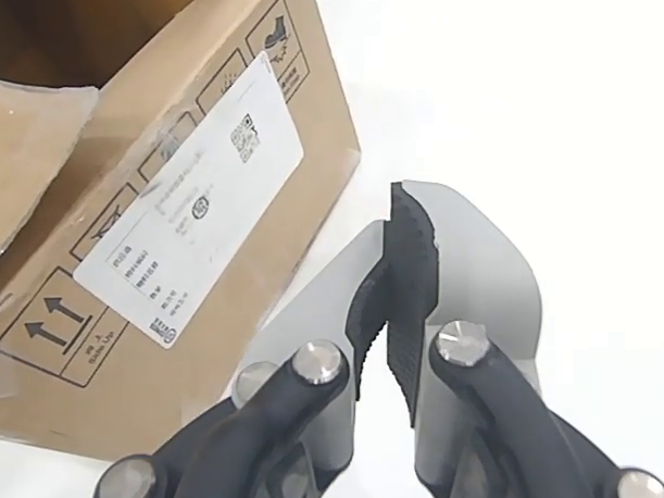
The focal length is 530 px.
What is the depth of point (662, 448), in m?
0.259
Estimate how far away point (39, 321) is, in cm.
18.1
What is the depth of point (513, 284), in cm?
9.9
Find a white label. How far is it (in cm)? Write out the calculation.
Pixel: (167, 250)
Opposite edges: (119, 313), (282, 95)
Size in pixels = √((282 - 119)² + (313 - 95)²) = 272 px
Real size ≈ 12.5 cm
Distance = focal length · real size / size in pixels = 530 · 12.5 / 272 = 24.4 cm
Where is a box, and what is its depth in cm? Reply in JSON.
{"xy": [32, 178], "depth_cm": 16.6}
